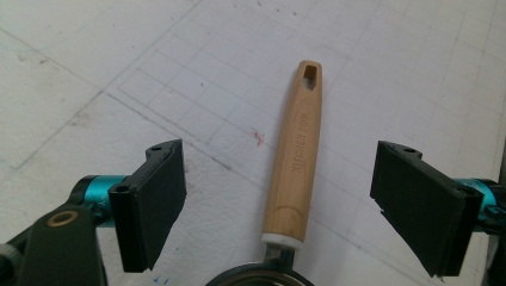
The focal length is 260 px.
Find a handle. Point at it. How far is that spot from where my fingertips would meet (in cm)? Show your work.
Where the fingertips would meet: pixel (275, 160), depth ≈ 11.4 cm
Handle: pixel (290, 188), depth ≈ 13.0 cm
Forward = object depth - fingertip depth = 13.0 - 11.4 = 1.6 cm
Right of the fingertips ≈ 0.9 cm
Down from the fingertips ≈ 1.6 cm
Straight-line distance = √(forward² + right² + down²) = √(1.6² + 0.9² + 1.6²) = 2.4 cm
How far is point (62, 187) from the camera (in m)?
0.139
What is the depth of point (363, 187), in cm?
15.6
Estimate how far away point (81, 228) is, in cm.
5.7
